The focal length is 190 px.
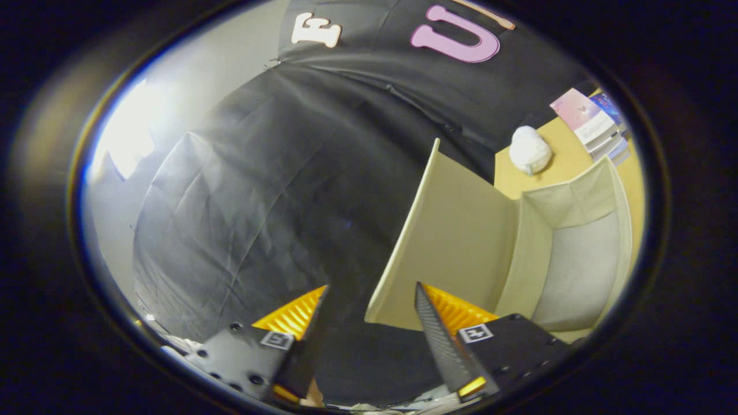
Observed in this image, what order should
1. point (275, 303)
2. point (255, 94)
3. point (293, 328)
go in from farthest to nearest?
1. point (255, 94)
2. point (275, 303)
3. point (293, 328)

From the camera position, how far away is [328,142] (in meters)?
0.632

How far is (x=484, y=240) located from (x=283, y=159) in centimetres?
64.0

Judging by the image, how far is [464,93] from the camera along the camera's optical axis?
593mm

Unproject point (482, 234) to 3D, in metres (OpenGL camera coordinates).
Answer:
(0.142, -0.031, -0.220)

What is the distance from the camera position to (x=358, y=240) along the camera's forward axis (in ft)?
1.840

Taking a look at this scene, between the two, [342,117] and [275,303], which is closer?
[275,303]

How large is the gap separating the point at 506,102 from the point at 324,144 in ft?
2.598

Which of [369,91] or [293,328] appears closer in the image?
[293,328]

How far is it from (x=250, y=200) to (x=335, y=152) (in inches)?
13.87

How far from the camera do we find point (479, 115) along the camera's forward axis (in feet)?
2.166

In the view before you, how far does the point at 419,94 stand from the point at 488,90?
1.119 feet

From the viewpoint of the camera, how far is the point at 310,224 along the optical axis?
21.53 inches

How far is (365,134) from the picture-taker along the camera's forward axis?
25.88 inches

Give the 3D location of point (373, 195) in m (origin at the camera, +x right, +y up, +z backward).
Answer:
(-0.003, 0.071, -0.613)

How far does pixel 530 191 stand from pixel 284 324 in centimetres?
36.8

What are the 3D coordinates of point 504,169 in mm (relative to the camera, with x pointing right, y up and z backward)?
(528, 209, -618)

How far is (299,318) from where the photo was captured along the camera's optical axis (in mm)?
87

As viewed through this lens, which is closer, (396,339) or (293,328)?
(293,328)

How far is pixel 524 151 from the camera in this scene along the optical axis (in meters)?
0.384

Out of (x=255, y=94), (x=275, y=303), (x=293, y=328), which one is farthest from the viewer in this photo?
(x=255, y=94)

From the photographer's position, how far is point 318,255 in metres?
0.524

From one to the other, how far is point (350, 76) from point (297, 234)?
91.3 centimetres
